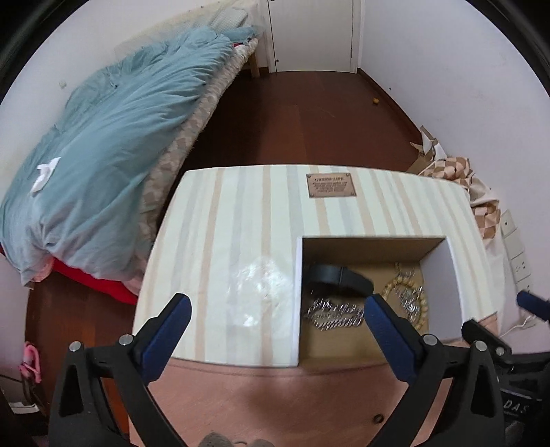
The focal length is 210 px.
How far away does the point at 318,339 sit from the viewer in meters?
0.21

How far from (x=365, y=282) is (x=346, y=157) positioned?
93.8cm

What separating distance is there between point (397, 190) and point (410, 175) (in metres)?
0.06

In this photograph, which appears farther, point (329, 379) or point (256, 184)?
point (256, 184)

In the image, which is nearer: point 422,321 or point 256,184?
point 422,321

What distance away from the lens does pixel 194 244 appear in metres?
0.29

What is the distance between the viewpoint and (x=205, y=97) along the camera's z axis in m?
0.57

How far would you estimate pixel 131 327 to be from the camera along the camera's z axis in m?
0.64

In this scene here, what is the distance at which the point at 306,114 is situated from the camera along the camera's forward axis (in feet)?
4.01

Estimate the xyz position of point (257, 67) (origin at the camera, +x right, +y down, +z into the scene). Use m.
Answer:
(-0.188, -1.642, 1.620)

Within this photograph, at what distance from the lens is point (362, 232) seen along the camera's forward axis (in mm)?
276

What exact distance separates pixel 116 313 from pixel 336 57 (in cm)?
264.6

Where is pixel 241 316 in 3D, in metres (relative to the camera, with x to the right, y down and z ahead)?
(-0.041, 0.100, 0.236)

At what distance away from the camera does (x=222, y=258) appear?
27.5 cm

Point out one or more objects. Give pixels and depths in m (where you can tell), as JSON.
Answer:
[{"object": "wooden bead bracelet", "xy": [424, 310]}, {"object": "black clip-like case", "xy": [338, 275], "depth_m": 0.200}, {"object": "white door", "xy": [310, 35]}, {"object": "silver chain", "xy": [336, 314]}, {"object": "open cardboard box", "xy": [457, 275]}, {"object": "silver pendant necklace", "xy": [407, 298]}]

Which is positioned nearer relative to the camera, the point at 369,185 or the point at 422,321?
the point at 422,321

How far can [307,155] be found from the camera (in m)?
1.01

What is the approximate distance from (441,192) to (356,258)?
0.25 m
